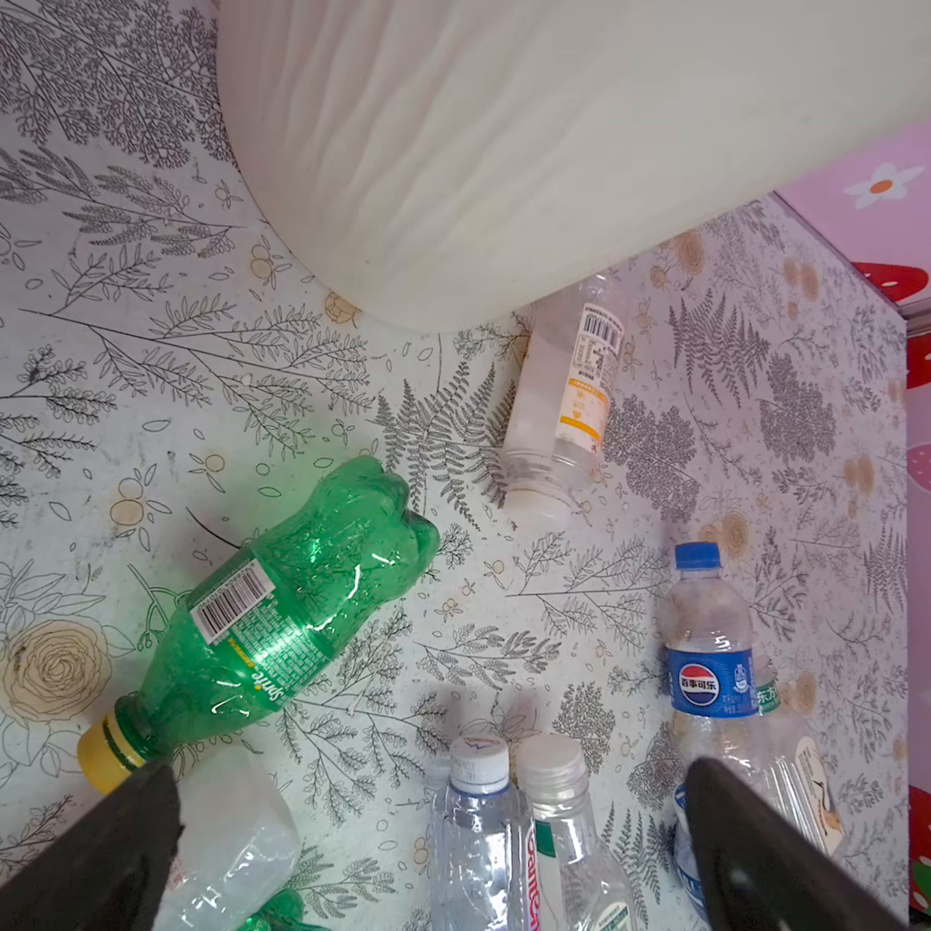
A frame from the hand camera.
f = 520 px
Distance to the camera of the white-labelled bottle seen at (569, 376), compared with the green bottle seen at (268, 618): farther.
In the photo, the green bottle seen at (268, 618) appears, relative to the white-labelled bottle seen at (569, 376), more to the left.
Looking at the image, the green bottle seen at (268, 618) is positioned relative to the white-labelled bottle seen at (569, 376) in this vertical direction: down.
